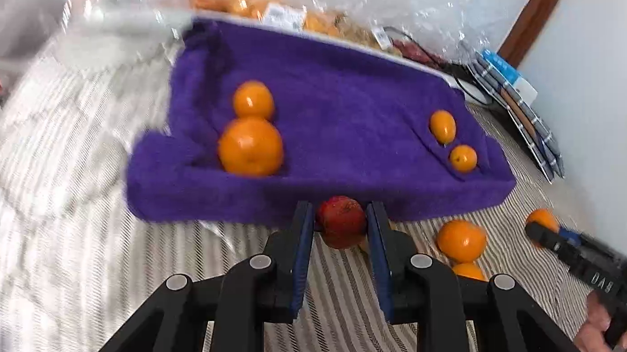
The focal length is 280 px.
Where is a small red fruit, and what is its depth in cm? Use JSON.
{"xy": [341, 225], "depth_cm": 10.7}
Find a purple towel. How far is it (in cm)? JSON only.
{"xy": [344, 106], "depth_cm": 28.7}
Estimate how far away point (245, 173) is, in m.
0.157
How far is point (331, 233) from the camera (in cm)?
10.9
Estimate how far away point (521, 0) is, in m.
0.569
